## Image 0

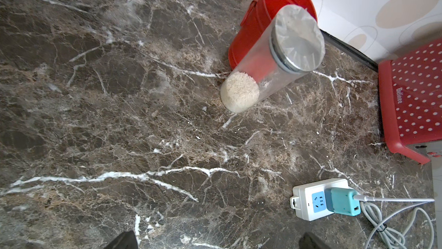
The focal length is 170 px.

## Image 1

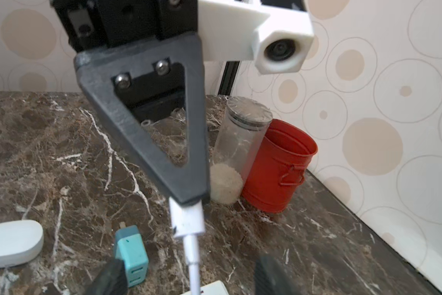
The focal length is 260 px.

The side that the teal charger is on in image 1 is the left.
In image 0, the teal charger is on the right.
